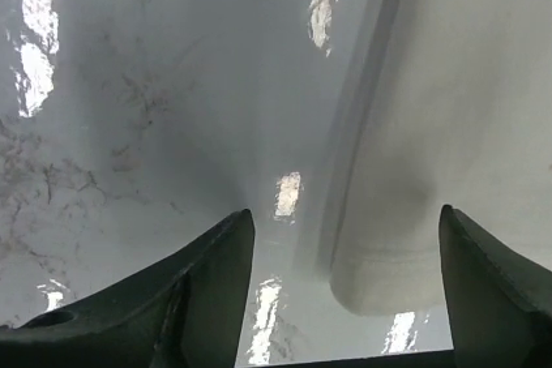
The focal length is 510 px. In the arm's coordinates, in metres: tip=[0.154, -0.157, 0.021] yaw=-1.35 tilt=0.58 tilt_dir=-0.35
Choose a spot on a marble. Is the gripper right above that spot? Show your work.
Marble: at (152, 15)
Where the gripper would land: (328, 202)
Error right in the image: about -0.044 m
Error up in the image: about 0.060 m
Image right, in the arm's axes = (cos(yaw), sin(yaw)) = (cos(-1.35), sin(-1.35)) = (0.219, -0.976)
Image up, in the arm's axes = (-sin(yaw), cos(yaw)) = (0.976, 0.219)
Move = error right * image right + error up * image up = -0.044 * (0.219, -0.976) + 0.060 * (0.976, 0.219) = (0.049, 0.056) m
Target = tip + move = (0.154, -0.157) + (0.049, 0.056) = (0.203, -0.101) m
Distance to move = sqrt(0.049^2 + 0.056^2) = 0.074 m
Lined up (within 0.02 m)? 0.074 >= 0.02, so no
